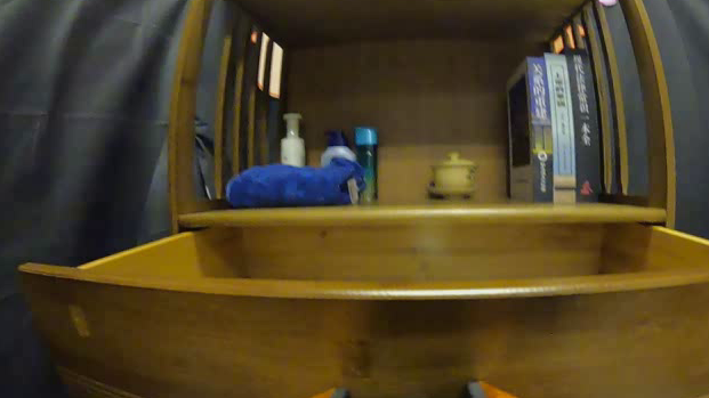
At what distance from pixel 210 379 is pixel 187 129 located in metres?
0.366

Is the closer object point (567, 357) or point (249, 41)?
point (567, 357)

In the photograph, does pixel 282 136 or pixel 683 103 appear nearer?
pixel 282 136

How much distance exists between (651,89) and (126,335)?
0.545 m

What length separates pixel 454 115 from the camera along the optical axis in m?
0.755

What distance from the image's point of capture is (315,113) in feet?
2.665

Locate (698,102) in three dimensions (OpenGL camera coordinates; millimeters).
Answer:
(1264, 498, -924)

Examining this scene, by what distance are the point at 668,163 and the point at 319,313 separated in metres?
0.401

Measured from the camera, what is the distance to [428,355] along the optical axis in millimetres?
137

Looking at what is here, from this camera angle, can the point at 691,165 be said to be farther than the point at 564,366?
Yes

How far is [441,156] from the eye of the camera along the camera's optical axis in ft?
2.515

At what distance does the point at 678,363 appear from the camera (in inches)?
4.58

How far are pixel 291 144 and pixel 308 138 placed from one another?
100 millimetres

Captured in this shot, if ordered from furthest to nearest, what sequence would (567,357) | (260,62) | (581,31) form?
(260,62)
(581,31)
(567,357)

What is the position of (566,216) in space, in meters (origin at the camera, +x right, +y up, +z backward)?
(0.215, -0.015, -0.339)

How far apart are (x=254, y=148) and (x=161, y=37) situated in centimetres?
103.0

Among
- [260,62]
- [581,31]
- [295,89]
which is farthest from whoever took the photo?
[295,89]

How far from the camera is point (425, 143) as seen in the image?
0.771 m

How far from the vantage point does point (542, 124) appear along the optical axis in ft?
1.712

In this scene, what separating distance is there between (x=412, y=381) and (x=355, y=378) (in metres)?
0.025

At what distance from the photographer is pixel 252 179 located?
1.739ft

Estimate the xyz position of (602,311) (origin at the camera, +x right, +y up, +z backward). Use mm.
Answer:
(102, -52, -123)

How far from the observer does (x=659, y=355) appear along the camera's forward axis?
119mm
